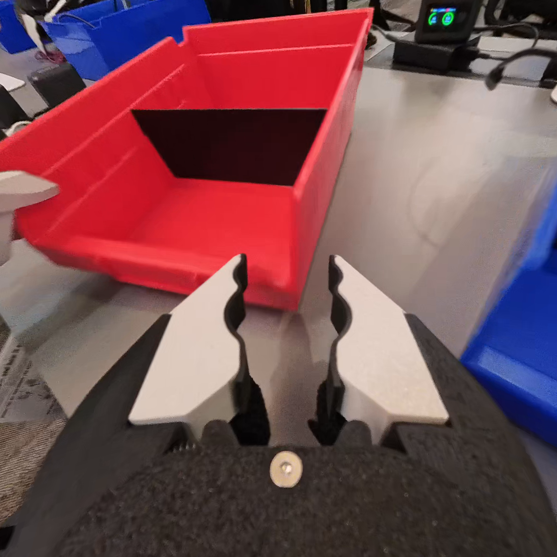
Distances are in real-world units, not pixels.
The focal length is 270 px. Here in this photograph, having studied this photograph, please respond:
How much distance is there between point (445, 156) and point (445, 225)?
4.21 inches

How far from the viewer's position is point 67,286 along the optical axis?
247 millimetres

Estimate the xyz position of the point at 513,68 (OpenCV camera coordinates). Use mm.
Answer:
(337, -297, 372)

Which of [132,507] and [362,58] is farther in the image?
[362,58]

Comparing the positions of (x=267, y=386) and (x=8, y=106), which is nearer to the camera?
(x=267, y=386)

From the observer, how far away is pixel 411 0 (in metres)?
3.042

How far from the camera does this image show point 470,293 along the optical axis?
182 millimetres

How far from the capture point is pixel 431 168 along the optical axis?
27.0cm

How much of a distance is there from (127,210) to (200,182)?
8.2 centimetres

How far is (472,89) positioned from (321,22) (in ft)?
0.761

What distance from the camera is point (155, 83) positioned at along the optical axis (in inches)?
11.31

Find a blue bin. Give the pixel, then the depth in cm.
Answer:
(552, 328), 15.8 cm

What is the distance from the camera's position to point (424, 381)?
67 mm

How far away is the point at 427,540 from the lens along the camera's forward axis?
0.039 meters

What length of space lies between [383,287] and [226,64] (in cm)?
32.0

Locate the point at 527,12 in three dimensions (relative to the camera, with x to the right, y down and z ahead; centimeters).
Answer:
(102.7, -108.4, 107.4)

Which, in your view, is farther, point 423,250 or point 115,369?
point 423,250

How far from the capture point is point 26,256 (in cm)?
28.2
